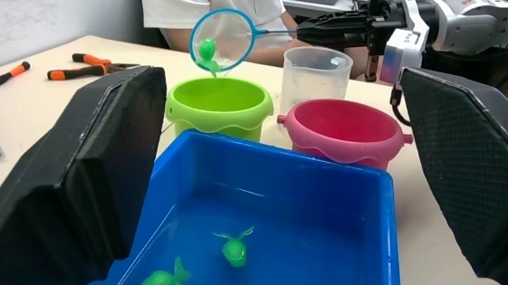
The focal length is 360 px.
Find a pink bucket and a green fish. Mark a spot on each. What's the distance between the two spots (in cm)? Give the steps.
Pink bucket: pixel (326, 117), depth ≈ 39.5 cm
Green fish: pixel (234, 250), depth ≈ 27.9 cm
Difference in the image plane ≈ 13.7 cm
Depth difference = 39.5 − 27.9 = 11.6 cm
Distance = √(difference in the image plane² + depth difference²) = √(13.7² + 11.6²) = 18.0 cm
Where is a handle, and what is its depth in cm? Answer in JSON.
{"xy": [24, 66], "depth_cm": 62.2}
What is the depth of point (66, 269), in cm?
6.1
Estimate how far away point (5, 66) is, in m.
0.639
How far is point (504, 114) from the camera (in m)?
0.066
